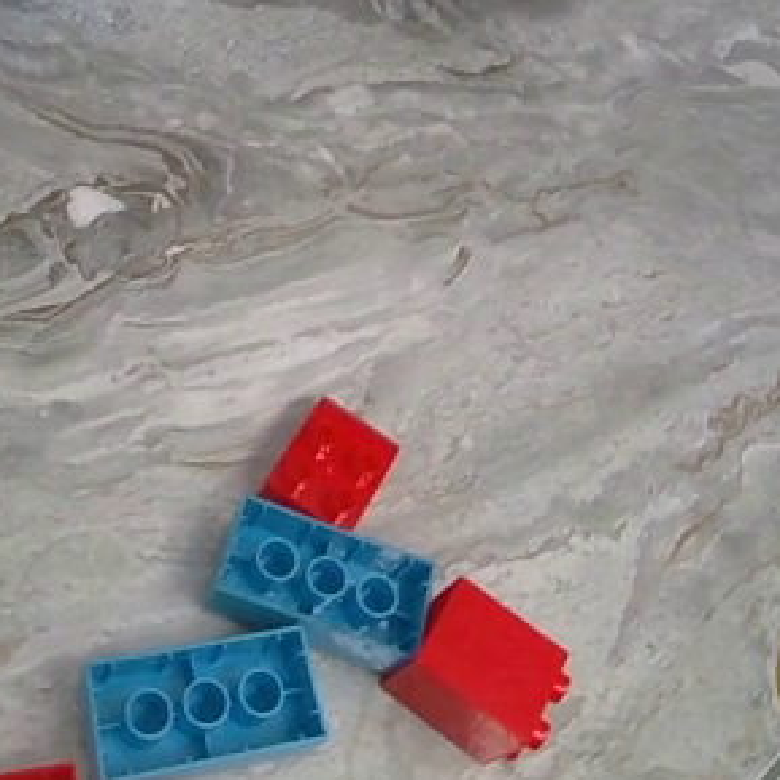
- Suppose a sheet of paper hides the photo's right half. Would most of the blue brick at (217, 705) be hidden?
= no
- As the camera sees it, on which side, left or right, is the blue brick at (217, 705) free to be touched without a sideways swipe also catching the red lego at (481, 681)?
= left
